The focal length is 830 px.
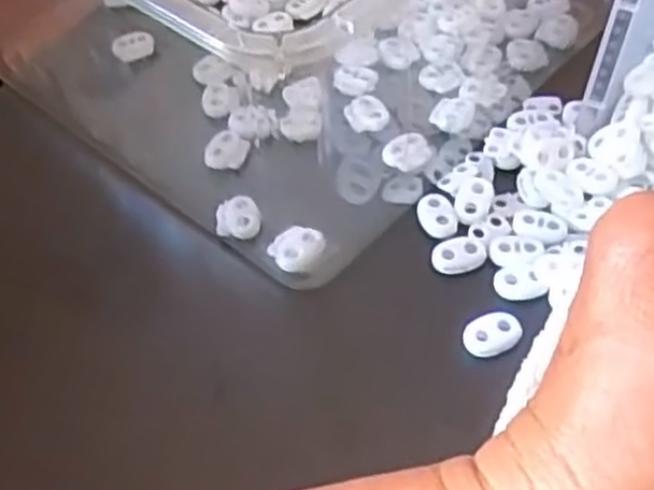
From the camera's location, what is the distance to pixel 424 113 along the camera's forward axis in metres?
0.396

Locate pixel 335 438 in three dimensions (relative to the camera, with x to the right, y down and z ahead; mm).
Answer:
(3, 78, 331)

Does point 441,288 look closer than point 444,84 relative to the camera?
Yes

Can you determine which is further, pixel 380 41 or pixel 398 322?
pixel 380 41

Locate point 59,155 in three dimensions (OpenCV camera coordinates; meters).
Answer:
(-0.131, -0.044, 0.399)

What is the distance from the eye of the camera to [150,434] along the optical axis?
0.329m

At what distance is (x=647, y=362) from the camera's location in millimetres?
177

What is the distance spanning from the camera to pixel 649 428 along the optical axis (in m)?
0.175

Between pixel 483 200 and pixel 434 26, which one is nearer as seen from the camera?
pixel 483 200

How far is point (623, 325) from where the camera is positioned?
7.22 inches

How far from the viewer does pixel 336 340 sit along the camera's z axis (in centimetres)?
34.1

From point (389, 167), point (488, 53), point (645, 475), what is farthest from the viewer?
point (488, 53)

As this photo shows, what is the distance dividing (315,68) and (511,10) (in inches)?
4.49

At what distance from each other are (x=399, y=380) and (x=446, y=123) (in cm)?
13.0

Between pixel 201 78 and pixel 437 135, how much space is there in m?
0.140

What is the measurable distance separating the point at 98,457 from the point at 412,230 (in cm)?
15.7

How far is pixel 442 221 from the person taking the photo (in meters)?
0.356

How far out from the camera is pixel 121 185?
38.7 centimetres

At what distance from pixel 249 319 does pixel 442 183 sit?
10.6 centimetres

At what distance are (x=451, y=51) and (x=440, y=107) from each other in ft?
0.141

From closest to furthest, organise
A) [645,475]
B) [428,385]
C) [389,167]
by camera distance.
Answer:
[645,475] < [428,385] < [389,167]

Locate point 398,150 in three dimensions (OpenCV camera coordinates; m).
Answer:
(0.033, -0.043, 0.377)

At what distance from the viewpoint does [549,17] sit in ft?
1.439
